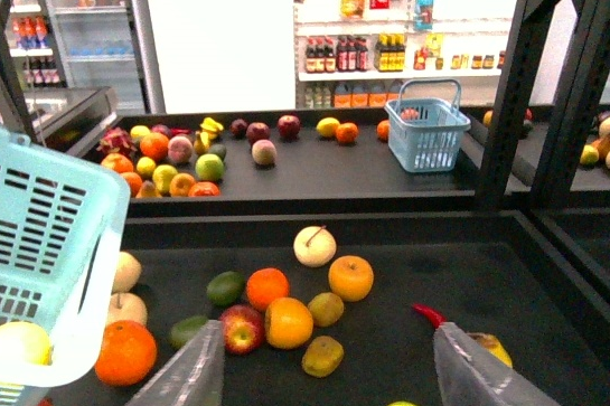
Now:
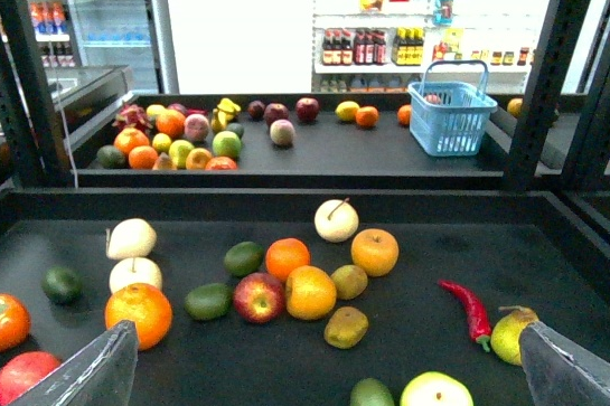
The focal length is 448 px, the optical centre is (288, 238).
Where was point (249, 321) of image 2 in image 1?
[230, 353]
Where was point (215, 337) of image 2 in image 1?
hidden
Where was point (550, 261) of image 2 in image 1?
[518, 280]
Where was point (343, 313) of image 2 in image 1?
[319, 343]
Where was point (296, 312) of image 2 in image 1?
[274, 343]
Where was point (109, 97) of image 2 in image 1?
[93, 120]
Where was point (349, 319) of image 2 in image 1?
[325, 349]
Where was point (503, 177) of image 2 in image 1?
[474, 196]
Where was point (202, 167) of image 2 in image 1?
[185, 192]
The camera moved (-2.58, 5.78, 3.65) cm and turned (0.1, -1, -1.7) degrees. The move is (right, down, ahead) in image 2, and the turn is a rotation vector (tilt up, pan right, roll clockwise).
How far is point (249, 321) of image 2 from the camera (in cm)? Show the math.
Same point in image 1: (230, 353)
Lens distortion: small
Without the rotation = (230, 353) rotated by (-0.1, 1, 1.7) degrees = (235, 352)
Shift in y = 352 - 321 = 31 px
Pixels from centre = 352 - 238 = 114 px
Depth = (focal length · move down - pixels from centre · move ahead) / shift = (448 · 5.78 - 114 · 3.65) / 31 = (2589.44 - 416.1) / 31 = 2173.34 / 31 = 70.1 cm
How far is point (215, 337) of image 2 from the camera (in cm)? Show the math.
Same point in image 1: hidden, so can't triangulate
Estimated depth ≈ 69.2 cm
